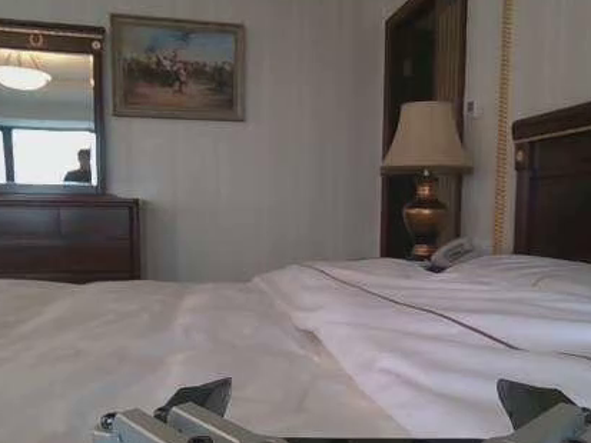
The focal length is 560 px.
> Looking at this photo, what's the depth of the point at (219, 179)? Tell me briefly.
Maybe 370 cm.
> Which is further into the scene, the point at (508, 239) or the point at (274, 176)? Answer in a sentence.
That would be the point at (274, 176).
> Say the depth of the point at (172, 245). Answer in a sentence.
The depth is 365 cm.
